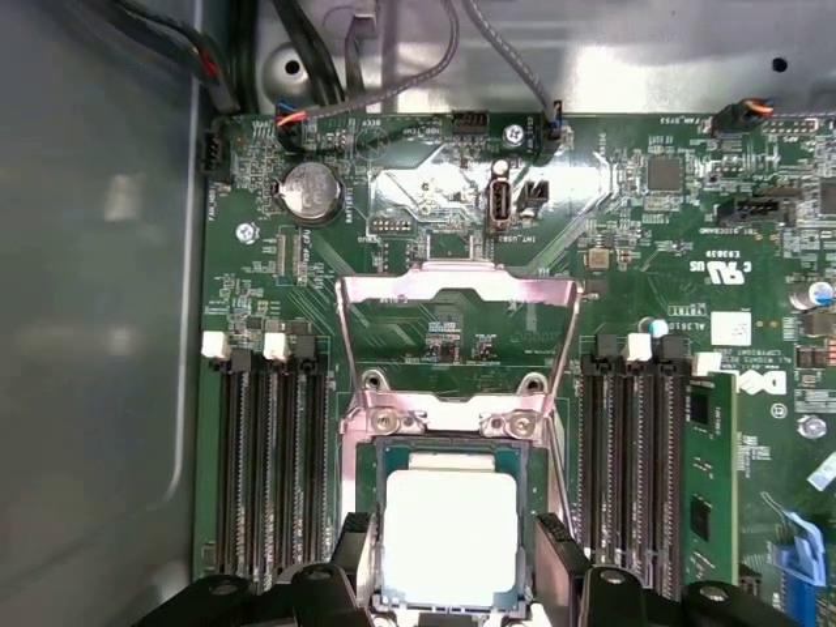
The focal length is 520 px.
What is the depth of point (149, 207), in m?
0.158
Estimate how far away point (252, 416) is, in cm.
18.0
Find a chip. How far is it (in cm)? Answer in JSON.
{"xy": [662, 170], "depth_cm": 17.9}
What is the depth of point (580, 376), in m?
0.176
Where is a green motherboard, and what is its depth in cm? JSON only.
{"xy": [692, 235], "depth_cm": 17.8}
